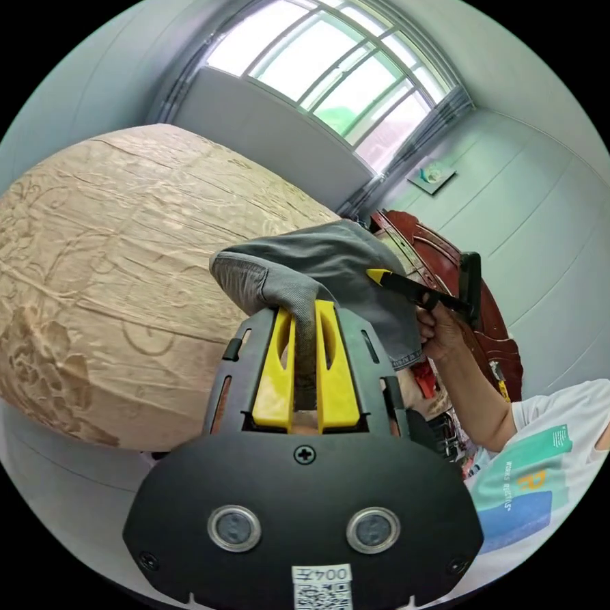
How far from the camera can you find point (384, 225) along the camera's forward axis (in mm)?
2084

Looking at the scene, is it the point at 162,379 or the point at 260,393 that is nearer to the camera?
the point at 260,393

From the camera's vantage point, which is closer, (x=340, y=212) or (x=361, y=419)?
(x=361, y=419)

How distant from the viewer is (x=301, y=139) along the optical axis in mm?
1744

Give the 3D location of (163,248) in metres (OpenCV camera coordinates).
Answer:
(-0.343, -0.138, 0.381)

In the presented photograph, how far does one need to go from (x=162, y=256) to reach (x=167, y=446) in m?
0.388

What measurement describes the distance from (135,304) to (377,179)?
296.1 centimetres

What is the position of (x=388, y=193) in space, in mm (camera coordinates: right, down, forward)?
(1232, -1641, 2417)

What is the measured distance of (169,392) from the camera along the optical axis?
0.766 ft

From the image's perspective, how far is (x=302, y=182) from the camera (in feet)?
7.107

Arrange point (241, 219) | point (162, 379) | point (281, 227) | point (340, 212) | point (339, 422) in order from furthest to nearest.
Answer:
point (340, 212)
point (281, 227)
point (241, 219)
point (162, 379)
point (339, 422)

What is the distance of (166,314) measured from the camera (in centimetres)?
30.7

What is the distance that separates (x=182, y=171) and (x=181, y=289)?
66.2 centimetres

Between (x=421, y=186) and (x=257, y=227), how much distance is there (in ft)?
7.973

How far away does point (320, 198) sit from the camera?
239.0 cm

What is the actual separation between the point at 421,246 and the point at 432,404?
1589 mm

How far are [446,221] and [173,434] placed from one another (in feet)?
8.209

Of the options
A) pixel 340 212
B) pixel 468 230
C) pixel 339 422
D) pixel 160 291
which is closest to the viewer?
pixel 339 422

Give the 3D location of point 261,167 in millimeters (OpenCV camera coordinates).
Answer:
(-360, -1136, 1335)

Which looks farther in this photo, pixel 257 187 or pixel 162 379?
pixel 257 187

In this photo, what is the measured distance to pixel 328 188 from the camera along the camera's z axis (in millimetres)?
2308

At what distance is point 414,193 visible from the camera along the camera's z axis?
2041mm

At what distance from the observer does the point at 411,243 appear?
186.6 cm
